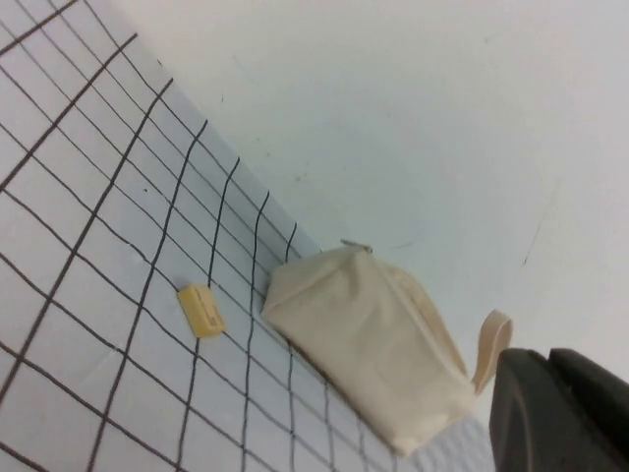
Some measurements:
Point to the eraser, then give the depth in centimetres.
<200, 312>, 39 cm
